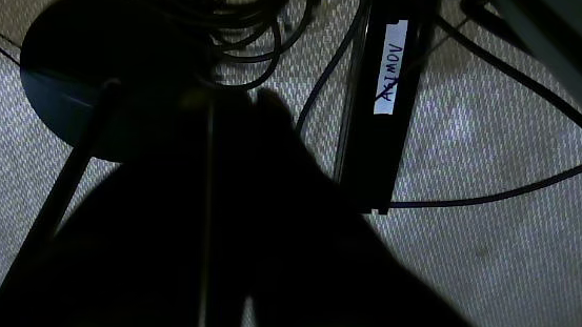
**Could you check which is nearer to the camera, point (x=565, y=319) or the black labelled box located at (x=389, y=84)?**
It looks like the black labelled box located at (x=389, y=84) is nearer.

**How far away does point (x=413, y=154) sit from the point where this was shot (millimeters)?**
858 millimeters from the camera.

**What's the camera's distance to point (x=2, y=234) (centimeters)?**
I'd estimate 91.9 centimeters.

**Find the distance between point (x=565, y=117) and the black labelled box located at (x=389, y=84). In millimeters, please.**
Roughly 259 millimeters in a straight line.

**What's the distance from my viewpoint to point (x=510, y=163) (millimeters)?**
Depth: 874 millimeters.

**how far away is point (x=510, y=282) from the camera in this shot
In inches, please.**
39.3 inches from the camera.

